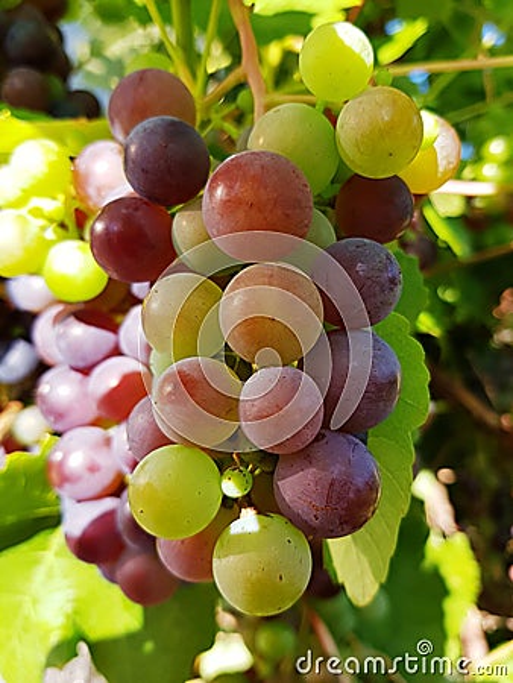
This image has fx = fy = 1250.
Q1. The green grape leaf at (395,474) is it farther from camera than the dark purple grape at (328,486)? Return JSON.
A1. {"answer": true}

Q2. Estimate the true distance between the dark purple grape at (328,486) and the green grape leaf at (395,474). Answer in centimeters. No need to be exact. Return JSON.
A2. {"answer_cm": 4}

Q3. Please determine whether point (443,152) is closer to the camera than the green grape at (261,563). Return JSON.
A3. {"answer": false}

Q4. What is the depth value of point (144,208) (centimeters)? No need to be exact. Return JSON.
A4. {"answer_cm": 24}

